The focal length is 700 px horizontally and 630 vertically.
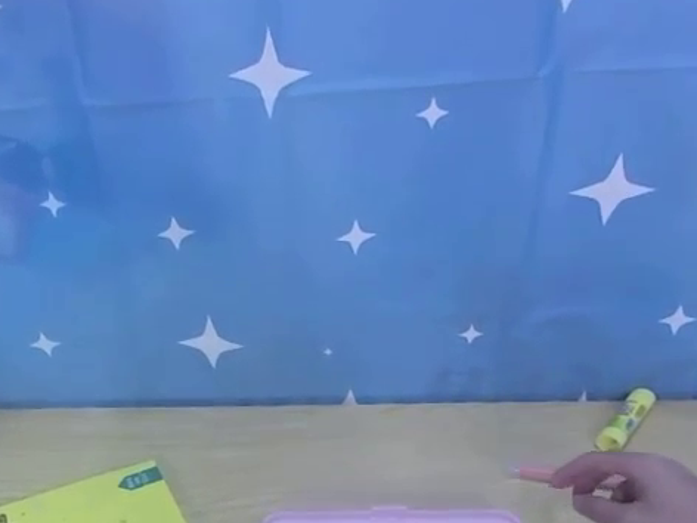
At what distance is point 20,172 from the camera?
584 mm

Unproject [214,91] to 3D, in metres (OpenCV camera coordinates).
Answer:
(-0.103, -0.142, 0.554)

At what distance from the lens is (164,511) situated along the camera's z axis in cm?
55.1

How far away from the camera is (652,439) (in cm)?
67.1

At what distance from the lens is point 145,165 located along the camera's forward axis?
1.915 feet

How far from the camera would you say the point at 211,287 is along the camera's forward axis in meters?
0.647

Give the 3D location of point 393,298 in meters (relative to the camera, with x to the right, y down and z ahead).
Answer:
(0.041, 0.039, 0.660)

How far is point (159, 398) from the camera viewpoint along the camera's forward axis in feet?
2.329

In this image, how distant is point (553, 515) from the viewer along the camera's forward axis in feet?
1.913

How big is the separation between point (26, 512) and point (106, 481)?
74 mm

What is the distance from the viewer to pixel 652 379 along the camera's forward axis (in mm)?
729

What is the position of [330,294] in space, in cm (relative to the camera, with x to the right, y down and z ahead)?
(-1.7, 3.5, 65.5)

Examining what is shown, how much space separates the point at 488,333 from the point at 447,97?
0.248 meters

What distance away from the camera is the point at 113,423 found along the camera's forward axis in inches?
27.44
